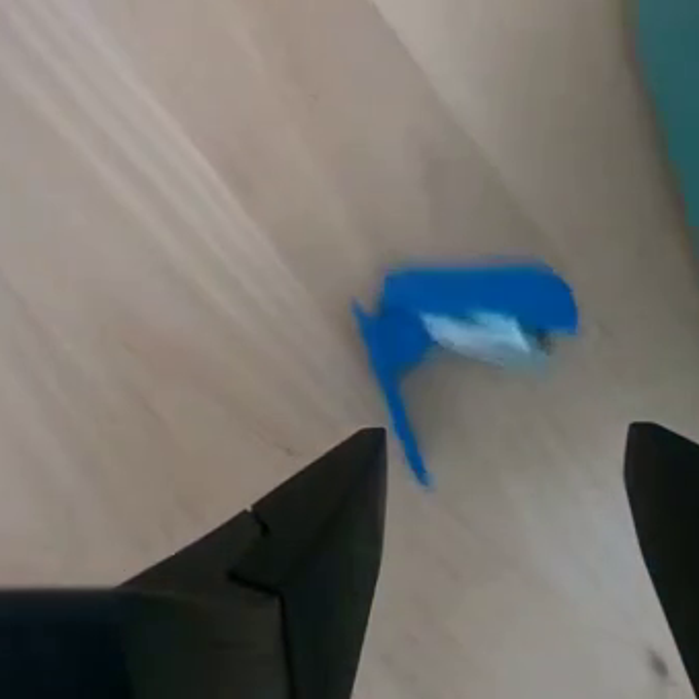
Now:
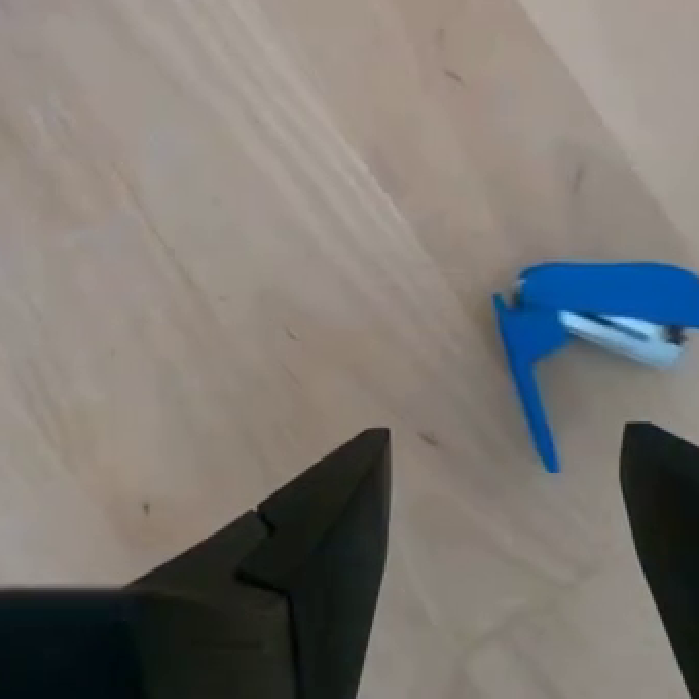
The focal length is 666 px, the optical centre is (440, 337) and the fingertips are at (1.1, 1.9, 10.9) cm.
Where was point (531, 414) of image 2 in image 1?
[400, 426]
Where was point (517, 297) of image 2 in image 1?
[380, 302]
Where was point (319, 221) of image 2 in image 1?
[165, 230]
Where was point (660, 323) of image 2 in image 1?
[526, 325]
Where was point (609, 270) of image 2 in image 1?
[473, 269]
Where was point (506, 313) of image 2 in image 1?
[369, 320]
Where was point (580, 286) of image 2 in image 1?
[444, 287]
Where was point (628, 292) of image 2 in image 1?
[492, 292]
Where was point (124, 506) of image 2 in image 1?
out of view
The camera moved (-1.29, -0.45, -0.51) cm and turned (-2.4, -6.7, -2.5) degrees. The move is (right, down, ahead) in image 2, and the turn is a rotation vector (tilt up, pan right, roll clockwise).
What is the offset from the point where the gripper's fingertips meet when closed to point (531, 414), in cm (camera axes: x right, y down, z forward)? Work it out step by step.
Same point in image 1: (400, 426)
Lens distortion: small
Without the rotation = (400, 426) rotated by (2.4, 6.7, 2.5) degrees = (475, 398)
Parallax in x = 475 - 531 = -56 px
Pixels from centre = 475 - 440 = 35 px
Depth = (focal length * move right - pixels from centre * move ahead) / parallax = (666 * (-1.29) - 35 * (-0.51)) / (-56) = (-859.14 - (-17.85)) / (-56) = -841.29 / (-56) = 15.0 cm
Right of the camera = (x - centre x) * depth / focal length = (531 - 440) * 15.0 / 666 = 2.0 cm
Down from the camera = (y - centre y) * depth / focal length = (414 - 337) * 15.0 / 666 = 1.7 cm
From the fingertips = (right, down, depth) - fingertips = (2.0, 1.7, 15.0) - (1.1, 1.9, 10.9) = (0.9, -0.2, 4.1) cm
Would closing now pinch that exact spot? no
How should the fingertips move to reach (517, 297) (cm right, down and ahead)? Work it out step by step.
Same point in image 1: (380, 302)
Lens distortion: small
Without the rotation = (380, 302) rotated by (2.4, 6.7, 2.5) degrees = (460, 273)
Parallax in x = 460 - 517 = -57 px
Pixels from centre = 460 - 440 = 20 px
Depth = (focal length * move right - pixels from centre * move ahead) / parallax = (666 * (-1.29) - 20 * (-0.51)) / (-57) = (-859.14 - (-10.2)) / (-57) = -848.94 / (-57) = 14.9 cm
Right of the camera = (x - centre x) * depth / focal length = (517 - 440) * 14.9 / 666 = 1.7 cm
Down from the camera = (y - centre y) * depth / focal length = (297 - 337) * 14.9 / 666 = -0.9 cm
From the fingertips = (right, down, depth) - fingertips = (1.7, -0.9, 14.9) - (1.1, 1.9, 10.9) = (0.6, -2.8, 4.0) cm
Would closing now pinch that exact spot? no
